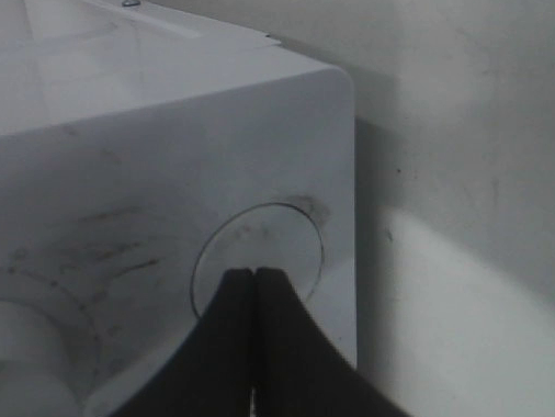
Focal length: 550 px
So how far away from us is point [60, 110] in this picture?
about 4.0 inches
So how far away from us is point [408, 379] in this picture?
about 6.9 inches
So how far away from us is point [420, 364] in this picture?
about 6.6 inches
